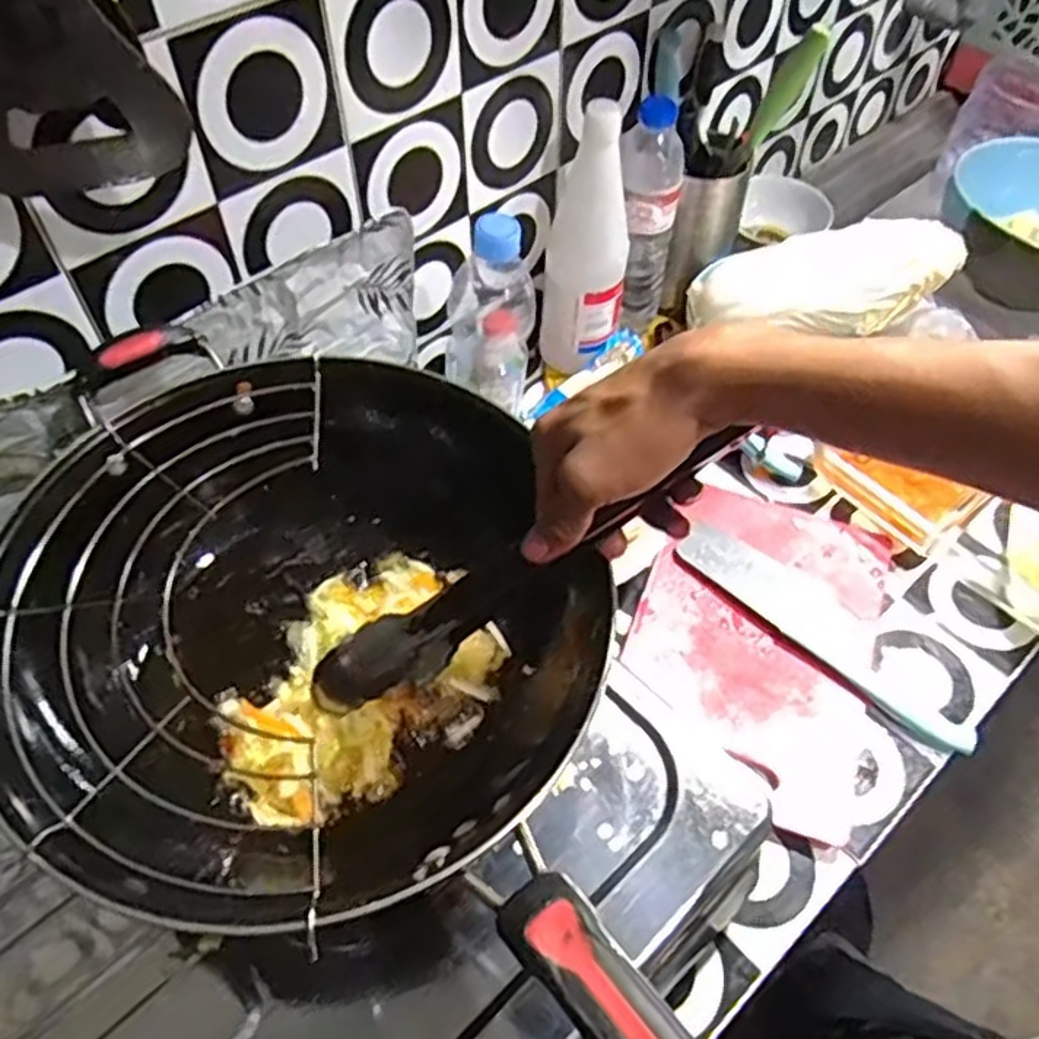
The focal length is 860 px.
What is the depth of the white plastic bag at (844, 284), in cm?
74.6
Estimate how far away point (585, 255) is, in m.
0.706
